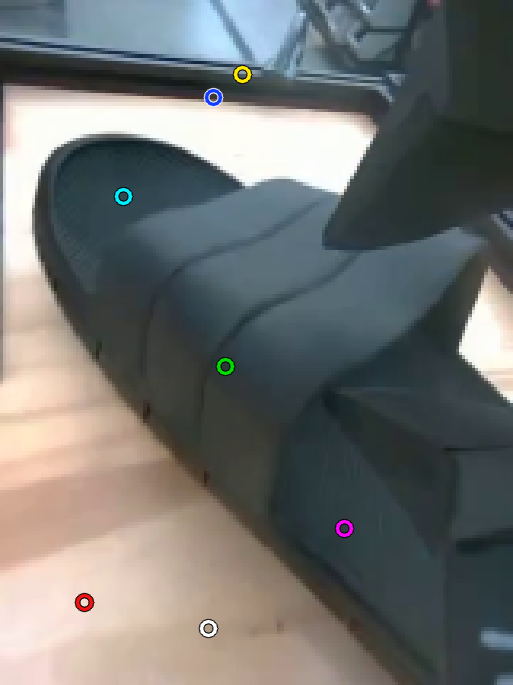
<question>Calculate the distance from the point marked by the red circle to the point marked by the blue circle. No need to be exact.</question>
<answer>approx. 0.31 meters</answer>
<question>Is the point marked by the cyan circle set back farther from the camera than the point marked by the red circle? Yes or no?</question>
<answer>yes</answer>
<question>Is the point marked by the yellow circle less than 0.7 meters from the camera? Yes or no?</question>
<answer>yes</answer>
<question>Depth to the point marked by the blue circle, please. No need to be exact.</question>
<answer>approx. 0.32 meters</answer>
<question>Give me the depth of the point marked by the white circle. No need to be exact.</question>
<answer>approx. 0.14 meters</answer>
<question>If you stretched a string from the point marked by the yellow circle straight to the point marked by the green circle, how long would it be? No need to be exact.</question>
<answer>approx. 0.28 meters</answer>
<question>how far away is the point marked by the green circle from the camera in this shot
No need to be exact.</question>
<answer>approx. 0.12 meters</answer>
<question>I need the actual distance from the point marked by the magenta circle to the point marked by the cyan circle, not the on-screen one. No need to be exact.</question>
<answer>approx. 0.16 meters</answer>
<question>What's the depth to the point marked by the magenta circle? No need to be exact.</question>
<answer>approx. 0.13 meters</answer>
